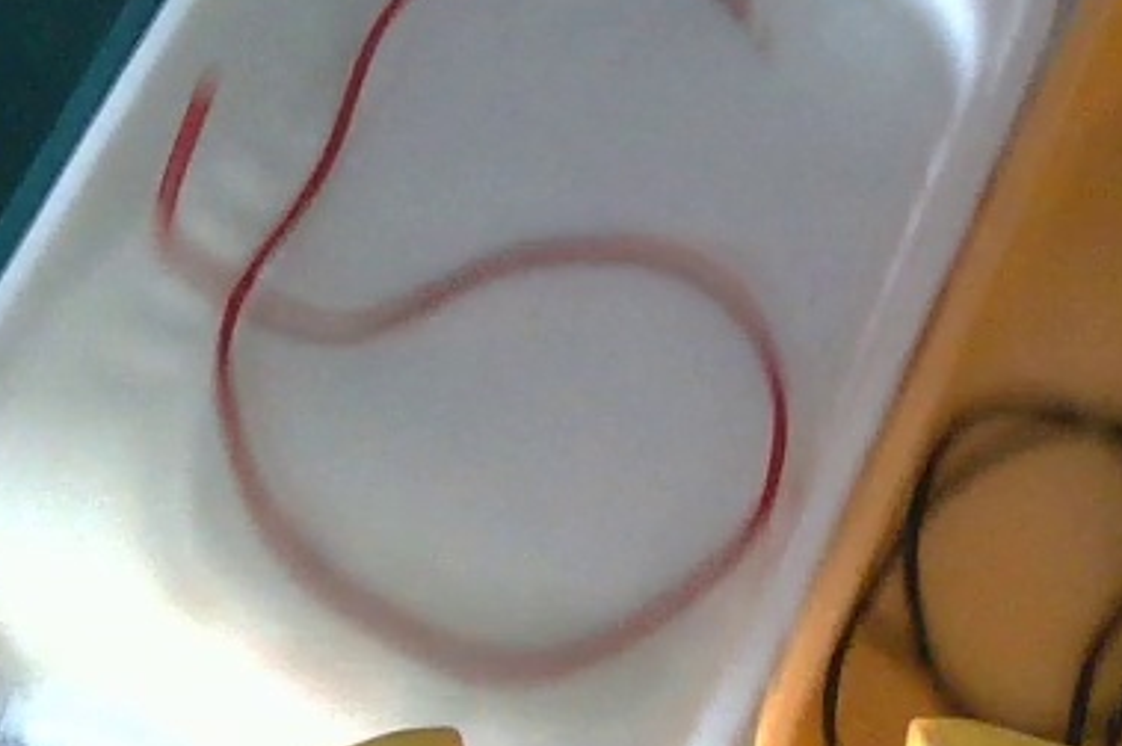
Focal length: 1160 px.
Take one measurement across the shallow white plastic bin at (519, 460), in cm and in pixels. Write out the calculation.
Physical size ≈ 16.2 cm
Edges: (129, 69), (874, 427)
Size in the image = sqrt((874 - 129)^2 + (427 - 69)^2) = 827 px
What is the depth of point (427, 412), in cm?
27.7
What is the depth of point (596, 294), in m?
0.281
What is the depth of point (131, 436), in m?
0.258
